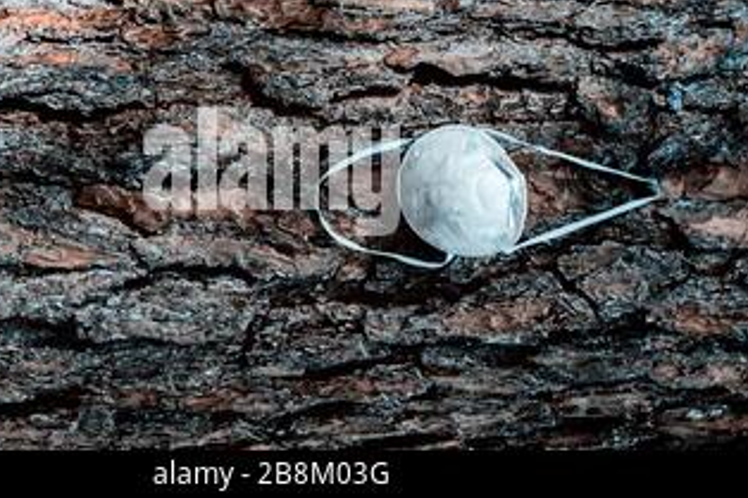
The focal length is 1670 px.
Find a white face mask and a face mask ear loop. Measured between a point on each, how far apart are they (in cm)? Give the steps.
White face mask: at (468, 194), depth ≈ 157.7 cm
Face mask ear loop: at (584, 165), depth ≈ 164.1 cm
Gap across the image ≈ 12.6 cm
Depth gap = 164.1 − 157.7 = 6.4 cm
Distance = √(gap across the image² + depth gap²) = √(12.6² + 6.4²) = 14.1 cm
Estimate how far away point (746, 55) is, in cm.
164.1
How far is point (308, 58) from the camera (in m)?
1.598
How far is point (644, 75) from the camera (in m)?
1.631
